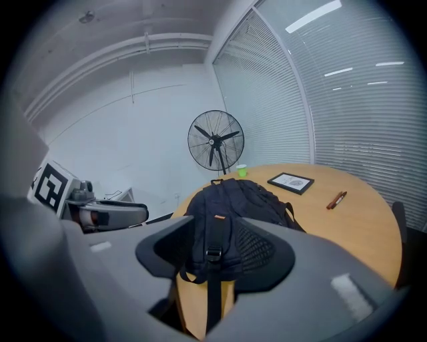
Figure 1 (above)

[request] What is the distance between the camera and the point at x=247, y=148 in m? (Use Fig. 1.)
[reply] 1.32 m.
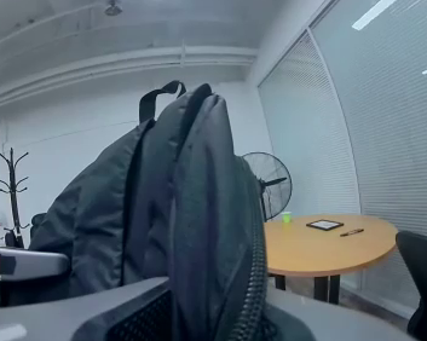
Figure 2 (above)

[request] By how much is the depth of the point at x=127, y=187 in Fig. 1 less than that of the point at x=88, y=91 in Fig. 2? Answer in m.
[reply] 0.86 m.
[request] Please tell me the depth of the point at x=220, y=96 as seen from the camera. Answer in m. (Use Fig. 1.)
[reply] 1.40 m.
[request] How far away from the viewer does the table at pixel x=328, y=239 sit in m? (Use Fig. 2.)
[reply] 0.86 m.
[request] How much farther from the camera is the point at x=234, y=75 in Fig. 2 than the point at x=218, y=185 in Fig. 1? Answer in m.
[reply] 2.11 m.
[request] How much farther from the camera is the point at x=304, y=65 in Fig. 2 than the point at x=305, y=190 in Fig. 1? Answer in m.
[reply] 1.22 m.
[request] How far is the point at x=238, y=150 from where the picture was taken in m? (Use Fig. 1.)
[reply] 1.17 m.
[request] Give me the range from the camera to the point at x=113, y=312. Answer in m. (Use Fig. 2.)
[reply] 0.05 m.
